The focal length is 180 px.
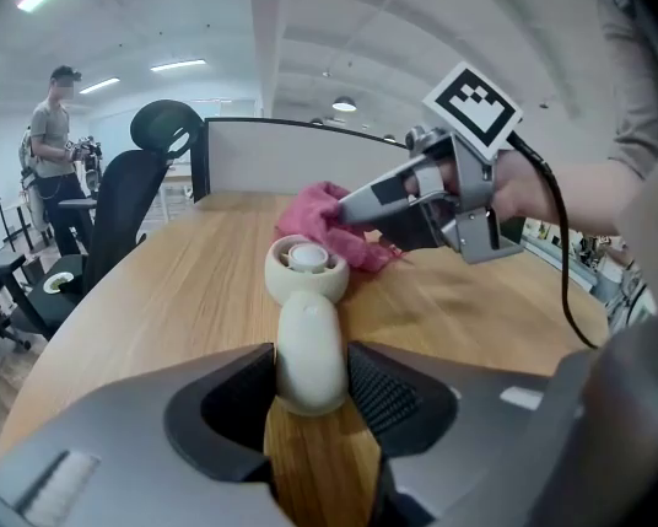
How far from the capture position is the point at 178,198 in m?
2.72

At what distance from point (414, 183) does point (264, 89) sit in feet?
14.56

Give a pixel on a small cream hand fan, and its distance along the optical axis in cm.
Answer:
[308, 315], 10.8 cm

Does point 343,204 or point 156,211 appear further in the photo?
point 156,211

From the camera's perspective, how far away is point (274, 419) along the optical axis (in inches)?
3.32

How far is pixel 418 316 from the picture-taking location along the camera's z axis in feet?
0.59

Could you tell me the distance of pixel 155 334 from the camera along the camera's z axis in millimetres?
102

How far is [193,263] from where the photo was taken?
187mm

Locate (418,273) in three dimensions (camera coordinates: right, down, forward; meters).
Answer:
(0.131, 0.015, 0.260)

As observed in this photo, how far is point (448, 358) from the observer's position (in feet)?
0.45

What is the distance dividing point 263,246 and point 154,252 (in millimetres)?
154

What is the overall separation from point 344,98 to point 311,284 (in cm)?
468.3

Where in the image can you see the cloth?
[329, 221]

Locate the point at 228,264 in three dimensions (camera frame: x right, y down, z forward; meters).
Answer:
(-0.118, 0.002, 0.200)

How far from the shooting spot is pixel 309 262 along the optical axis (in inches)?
5.25

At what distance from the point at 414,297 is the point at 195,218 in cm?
39.7

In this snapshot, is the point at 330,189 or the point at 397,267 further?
the point at 397,267

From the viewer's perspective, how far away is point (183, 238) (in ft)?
0.75

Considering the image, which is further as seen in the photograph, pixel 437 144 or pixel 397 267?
pixel 397 267
